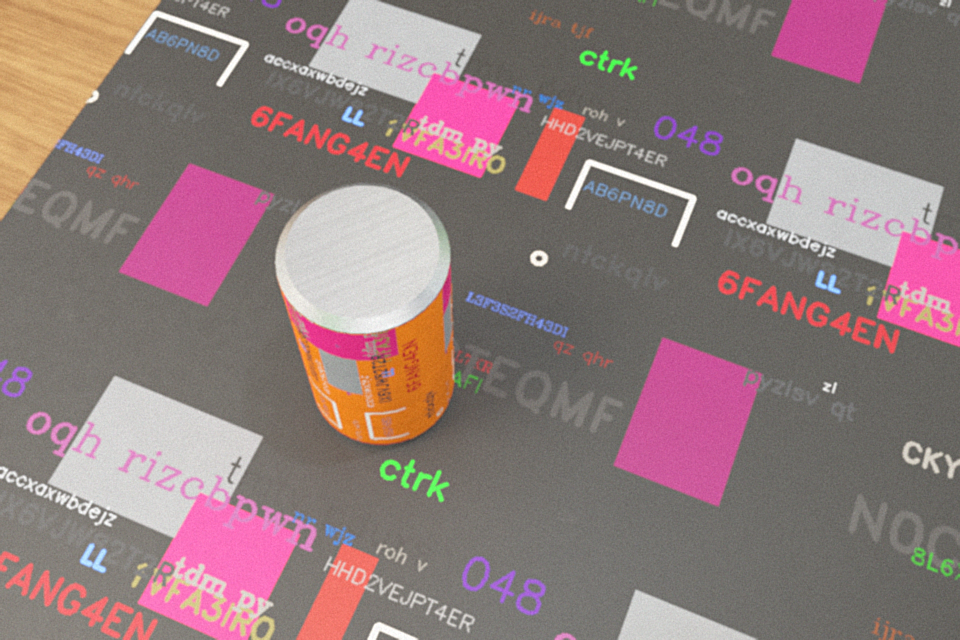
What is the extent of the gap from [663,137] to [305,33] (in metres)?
0.207

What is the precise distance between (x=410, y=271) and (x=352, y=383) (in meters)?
0.061

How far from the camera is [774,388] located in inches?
20.85

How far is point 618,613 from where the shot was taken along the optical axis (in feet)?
1.577

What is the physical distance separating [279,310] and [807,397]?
0.840 feet

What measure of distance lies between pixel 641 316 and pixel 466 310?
0.085 meters

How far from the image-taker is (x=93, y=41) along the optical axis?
181.3 centimetres

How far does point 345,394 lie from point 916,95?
362 millimetres

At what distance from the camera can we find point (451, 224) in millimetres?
570

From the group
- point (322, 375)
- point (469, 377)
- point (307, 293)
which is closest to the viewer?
point (307, 293)

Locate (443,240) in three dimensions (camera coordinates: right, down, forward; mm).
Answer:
(-14, -30, 426)

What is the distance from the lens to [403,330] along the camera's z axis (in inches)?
16.40

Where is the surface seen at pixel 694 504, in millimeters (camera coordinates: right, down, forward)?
(96, 83, 503)

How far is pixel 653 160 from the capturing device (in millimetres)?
589

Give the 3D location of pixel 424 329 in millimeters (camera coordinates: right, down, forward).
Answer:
(-21, 4, 428)

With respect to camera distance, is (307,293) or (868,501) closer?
(307,293)

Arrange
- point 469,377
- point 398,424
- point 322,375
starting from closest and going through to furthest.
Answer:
point 322,375 < point 398,424 < point 469,377

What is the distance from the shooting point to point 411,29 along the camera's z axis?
0.629 meters

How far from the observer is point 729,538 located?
49.6 centimetres

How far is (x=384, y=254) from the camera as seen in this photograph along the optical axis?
420 mm

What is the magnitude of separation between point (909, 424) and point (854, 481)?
1.61 inches

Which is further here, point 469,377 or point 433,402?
point 469,377
